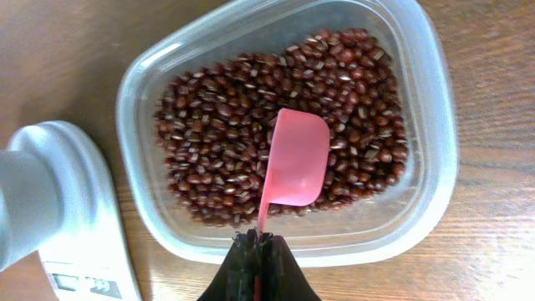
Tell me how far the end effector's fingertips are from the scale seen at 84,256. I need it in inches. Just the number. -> 11.4
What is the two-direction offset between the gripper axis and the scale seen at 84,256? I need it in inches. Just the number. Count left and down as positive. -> (7.8, 6.1)
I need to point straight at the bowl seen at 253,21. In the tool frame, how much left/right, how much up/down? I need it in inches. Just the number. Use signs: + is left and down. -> (0.2, -2.9)
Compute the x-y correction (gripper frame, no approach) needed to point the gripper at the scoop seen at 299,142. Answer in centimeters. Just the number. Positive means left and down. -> (-1.5, -2.6)
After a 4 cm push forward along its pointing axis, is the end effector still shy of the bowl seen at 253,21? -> yes
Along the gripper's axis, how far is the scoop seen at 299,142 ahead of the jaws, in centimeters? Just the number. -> 3.4
